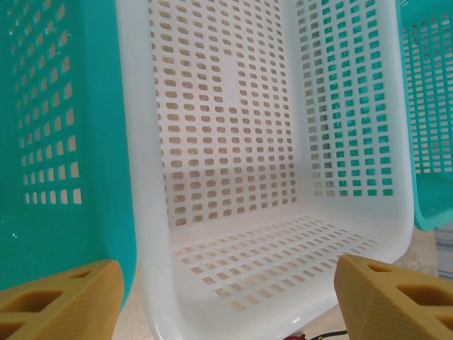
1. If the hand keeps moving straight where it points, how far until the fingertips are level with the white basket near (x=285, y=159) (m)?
About 0.21 metres along the axis.
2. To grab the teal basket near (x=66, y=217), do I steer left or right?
It's left for the teal basket near (x=66, y=217).
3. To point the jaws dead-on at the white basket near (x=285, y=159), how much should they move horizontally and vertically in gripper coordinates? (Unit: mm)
Shift 66 millimetres to the right and 53 millimetres down.
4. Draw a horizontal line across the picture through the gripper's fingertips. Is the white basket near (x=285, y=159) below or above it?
In the picture, the white basket near (x=285, y=159) is above the gripper's fingertips.
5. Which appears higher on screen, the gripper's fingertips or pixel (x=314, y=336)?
In the shot, the gripper's fingertips appear higher than pixel (x=314, y=336).
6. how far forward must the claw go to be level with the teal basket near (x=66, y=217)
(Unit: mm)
About 26 millimetres, forward only.
